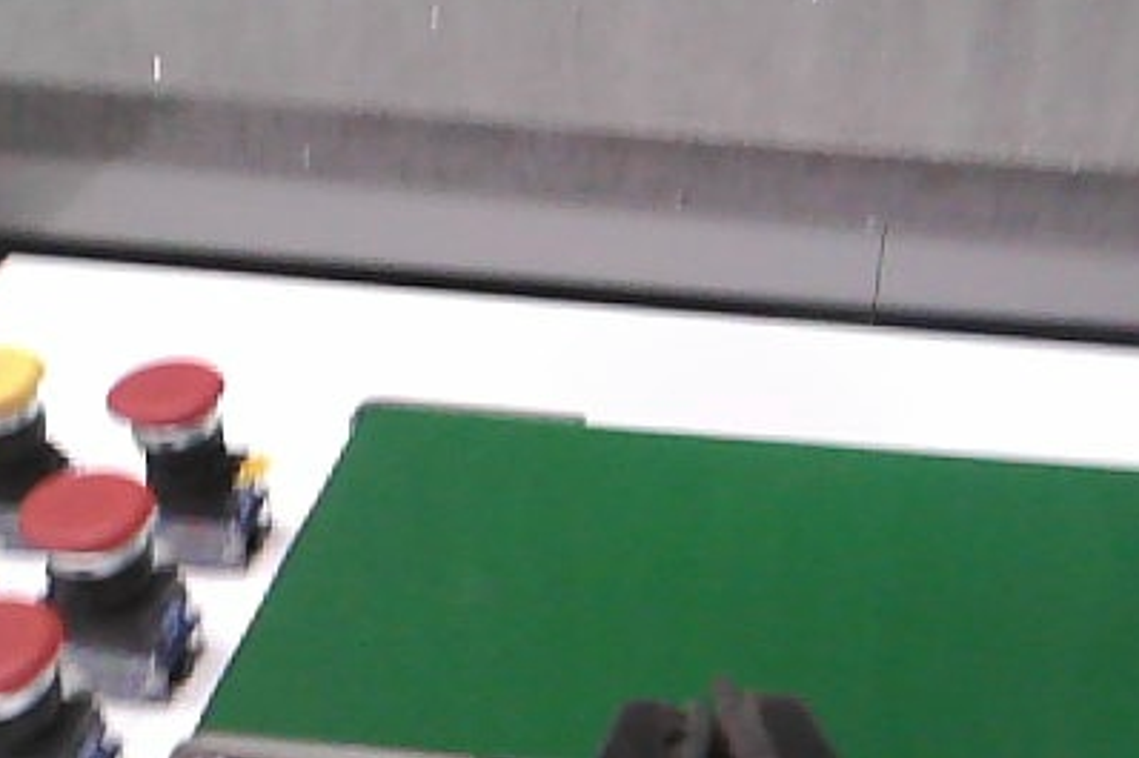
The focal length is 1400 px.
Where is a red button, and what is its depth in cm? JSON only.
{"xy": [173, 390], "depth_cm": 46.7}
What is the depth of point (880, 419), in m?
0.592
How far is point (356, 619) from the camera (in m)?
0.395
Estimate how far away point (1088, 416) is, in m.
0.598
